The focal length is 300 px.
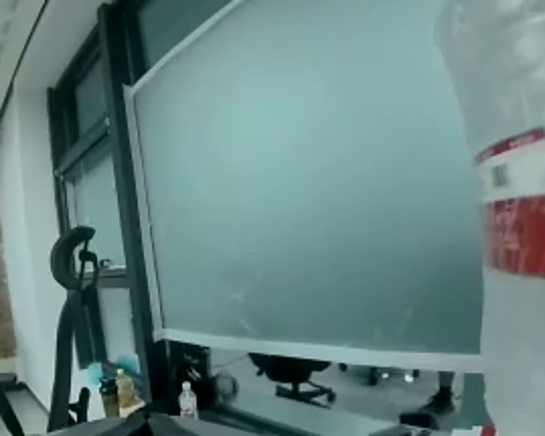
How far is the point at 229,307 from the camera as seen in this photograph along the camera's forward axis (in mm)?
1122

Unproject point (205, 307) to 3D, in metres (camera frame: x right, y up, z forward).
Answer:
(-0.255, -0.360, 1.192)

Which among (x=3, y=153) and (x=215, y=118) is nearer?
(x=215, y=118)

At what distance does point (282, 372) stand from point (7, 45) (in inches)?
116.28

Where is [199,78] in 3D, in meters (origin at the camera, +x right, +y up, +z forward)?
(-0.259, 0.568, 1.189)

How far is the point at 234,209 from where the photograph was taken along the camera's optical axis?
1114 mm

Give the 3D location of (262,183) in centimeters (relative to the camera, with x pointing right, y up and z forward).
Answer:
(-3.1, 11.3, 104.9)

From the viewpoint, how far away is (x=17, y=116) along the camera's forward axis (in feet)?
5.705

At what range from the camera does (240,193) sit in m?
1.096

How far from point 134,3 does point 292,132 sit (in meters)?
1.335

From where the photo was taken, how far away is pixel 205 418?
1.117m

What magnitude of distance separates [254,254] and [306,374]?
0.931 metres

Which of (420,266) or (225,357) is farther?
(225,357)

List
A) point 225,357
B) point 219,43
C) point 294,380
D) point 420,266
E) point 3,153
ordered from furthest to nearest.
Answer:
point 3,153 → point 294,380 → point 225,357 → point 219,43 → point 420,266

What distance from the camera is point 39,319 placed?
1.601m

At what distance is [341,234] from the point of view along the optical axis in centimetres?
91.1

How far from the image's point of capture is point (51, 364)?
1.595 metres

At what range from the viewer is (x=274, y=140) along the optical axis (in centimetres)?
102.2

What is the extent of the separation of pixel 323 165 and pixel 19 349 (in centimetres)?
304.0

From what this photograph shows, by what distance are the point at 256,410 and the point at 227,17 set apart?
1.588 meters

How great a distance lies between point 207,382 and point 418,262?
101.9cm

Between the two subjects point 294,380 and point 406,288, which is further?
point 294,380

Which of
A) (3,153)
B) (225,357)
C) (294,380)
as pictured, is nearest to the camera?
(225,357)
